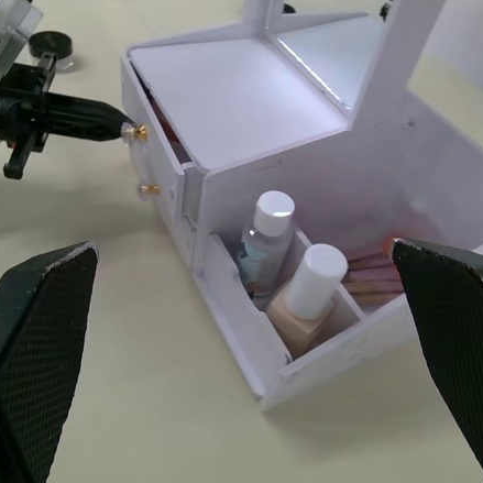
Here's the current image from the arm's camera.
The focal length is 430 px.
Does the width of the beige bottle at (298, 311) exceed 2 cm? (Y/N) Y
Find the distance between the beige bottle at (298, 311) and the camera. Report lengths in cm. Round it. 26
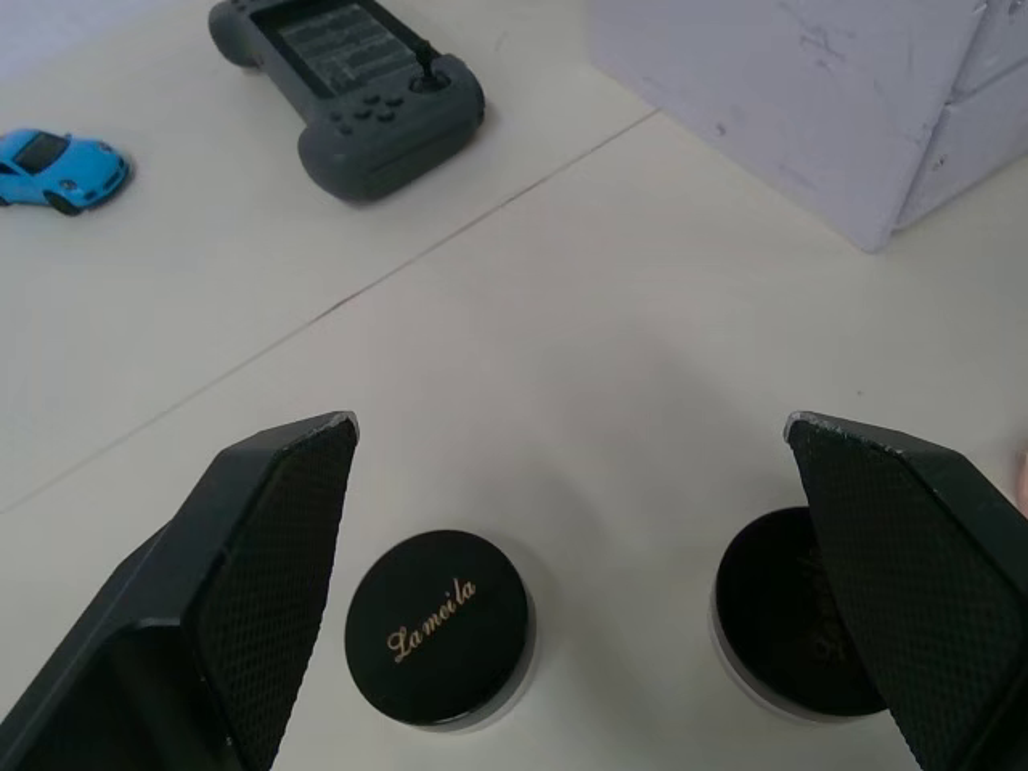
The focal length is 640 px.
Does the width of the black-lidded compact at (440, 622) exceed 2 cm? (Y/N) Y
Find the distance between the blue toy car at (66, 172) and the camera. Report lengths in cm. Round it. 34
